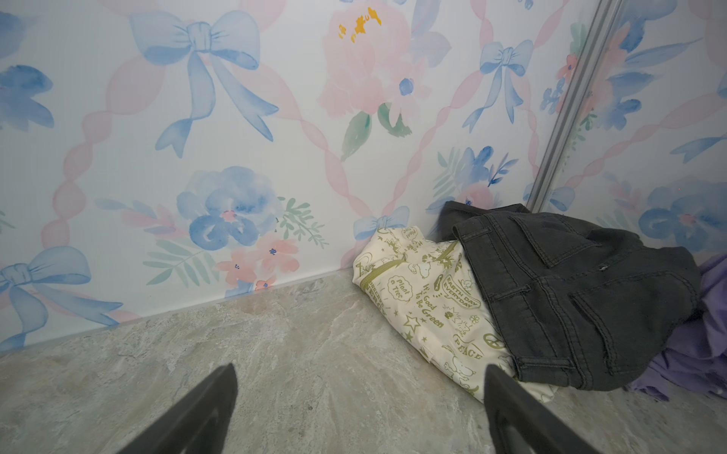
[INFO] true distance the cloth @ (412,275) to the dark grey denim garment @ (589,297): 249 mm
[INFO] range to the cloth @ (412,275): 433 mm
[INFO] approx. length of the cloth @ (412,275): 303 mm
